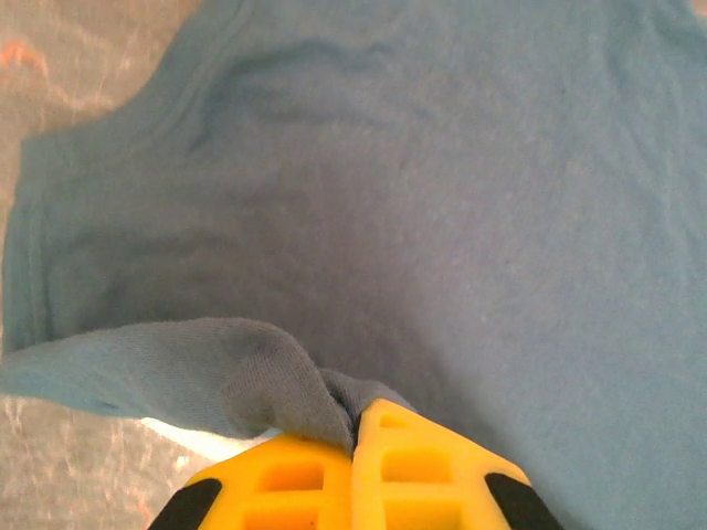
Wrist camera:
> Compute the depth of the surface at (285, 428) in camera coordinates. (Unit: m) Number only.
0.084
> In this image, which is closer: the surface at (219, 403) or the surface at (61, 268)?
surface at (219, 403)
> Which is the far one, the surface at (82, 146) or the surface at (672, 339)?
surface at (672, 339)
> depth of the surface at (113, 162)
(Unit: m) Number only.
0.218
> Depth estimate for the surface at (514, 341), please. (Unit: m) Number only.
0.286
